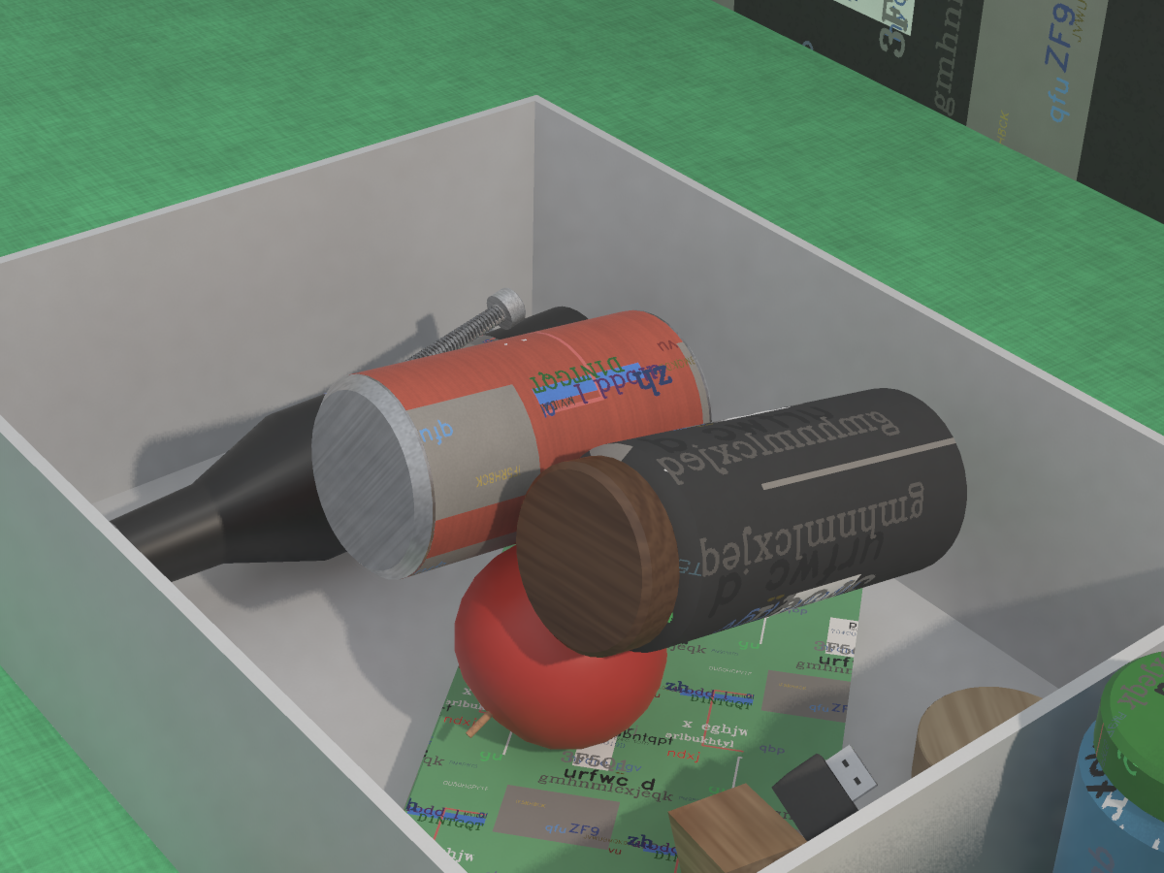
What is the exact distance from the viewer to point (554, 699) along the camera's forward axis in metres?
0.634

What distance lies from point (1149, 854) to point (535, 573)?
7.88 inches

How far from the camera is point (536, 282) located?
0.916 meters

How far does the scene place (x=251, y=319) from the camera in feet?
2.704

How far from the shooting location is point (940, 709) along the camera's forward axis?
69.2 centimetres

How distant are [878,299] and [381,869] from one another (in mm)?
317

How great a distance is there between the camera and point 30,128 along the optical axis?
1112mm

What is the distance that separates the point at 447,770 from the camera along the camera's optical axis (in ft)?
2.182

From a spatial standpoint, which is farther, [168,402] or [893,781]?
[168,402]

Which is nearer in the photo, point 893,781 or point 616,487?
point 616,487

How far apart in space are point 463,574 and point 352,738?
0.100 m

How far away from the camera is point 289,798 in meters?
0.554

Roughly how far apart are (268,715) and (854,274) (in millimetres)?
305

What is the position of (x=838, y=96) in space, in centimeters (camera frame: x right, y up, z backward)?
(14.9, 19.7, -117.6)

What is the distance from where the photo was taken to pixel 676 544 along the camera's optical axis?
1.910ft

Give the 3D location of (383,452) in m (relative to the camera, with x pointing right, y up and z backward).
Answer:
(-0.060, -0.005, -0.617)

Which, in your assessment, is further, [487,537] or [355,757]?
[355,757]
